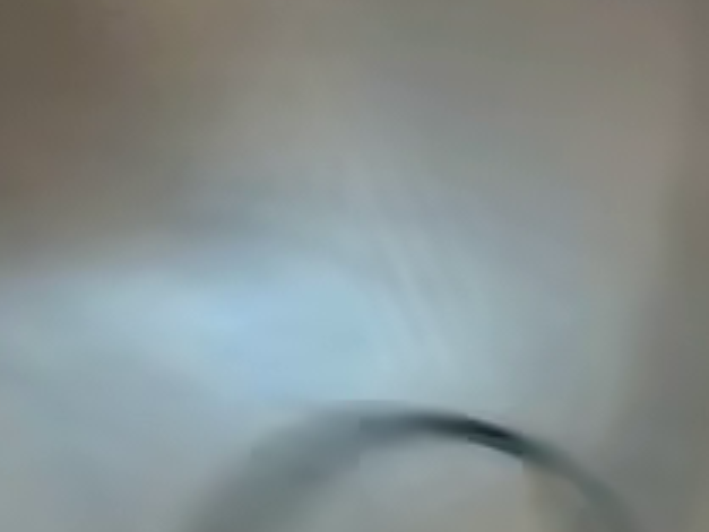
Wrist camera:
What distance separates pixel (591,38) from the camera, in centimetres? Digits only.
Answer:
26.3
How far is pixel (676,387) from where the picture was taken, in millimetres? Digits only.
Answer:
287
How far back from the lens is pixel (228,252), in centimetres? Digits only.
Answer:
25.2
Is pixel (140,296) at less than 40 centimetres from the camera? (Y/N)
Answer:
Y.
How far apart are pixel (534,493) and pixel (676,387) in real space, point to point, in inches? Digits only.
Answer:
1.8
